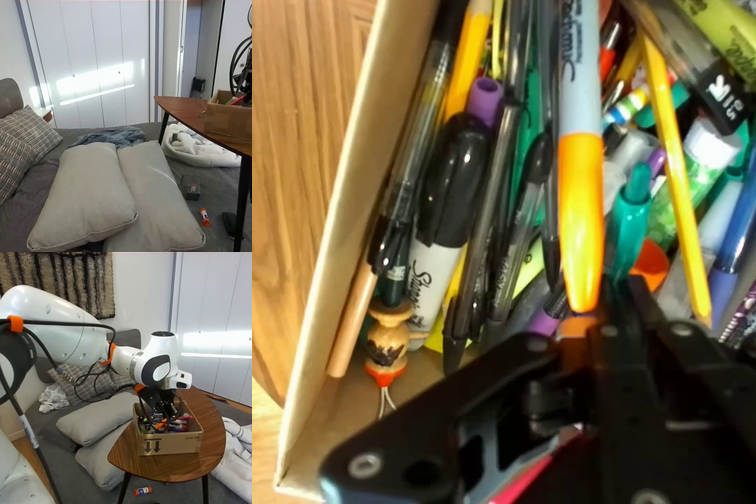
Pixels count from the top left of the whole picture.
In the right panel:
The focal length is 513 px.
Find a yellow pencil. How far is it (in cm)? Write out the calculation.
Position in the image: (678, 175)
Edges: (649, 36), (705, 325)
Span in the image = √((705 − 649)² + (325 − 36)²) = 294 px
Real span ≈ 10.6 cm
Distance from the camera = focal length × real span / span in the image = 513 × 10.6 / 294 = 18.5 cm
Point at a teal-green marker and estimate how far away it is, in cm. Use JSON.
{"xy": [628, 228], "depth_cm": 15.9}
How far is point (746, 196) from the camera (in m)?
0.184
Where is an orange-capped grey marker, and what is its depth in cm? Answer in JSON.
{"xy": [580, 217], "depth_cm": 14.5}
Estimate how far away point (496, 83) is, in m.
0.162
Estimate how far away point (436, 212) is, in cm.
17.5
